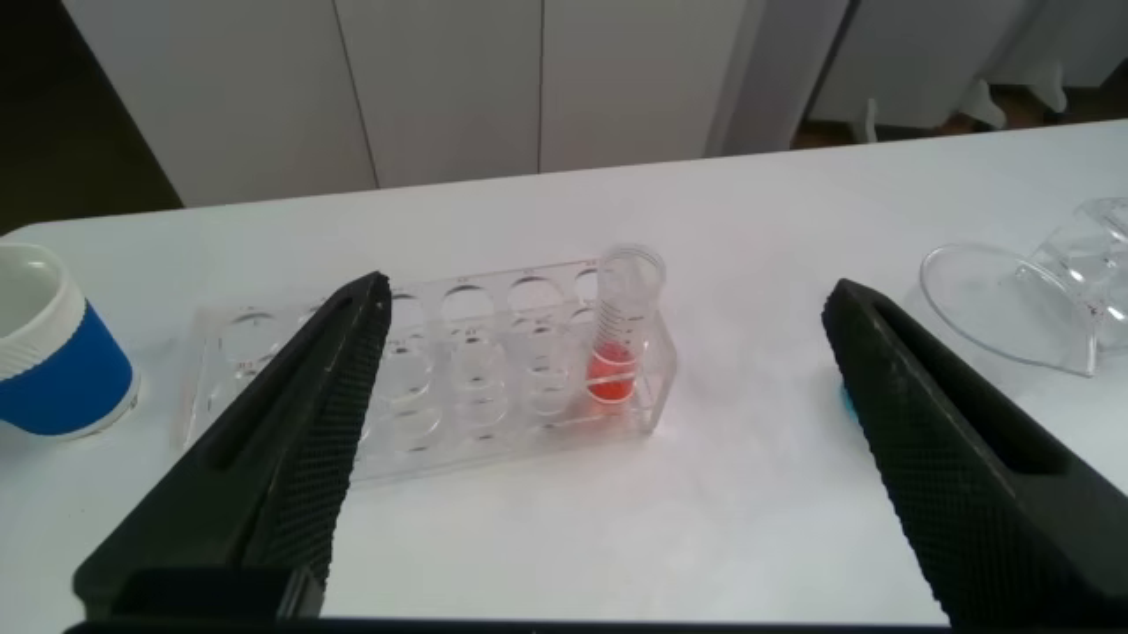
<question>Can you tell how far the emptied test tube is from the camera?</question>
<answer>About 10.0 in</answer>
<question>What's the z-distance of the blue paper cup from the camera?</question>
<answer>About 11.4 in</answer>
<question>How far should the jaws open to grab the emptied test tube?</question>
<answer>About 1.0 in</answer>
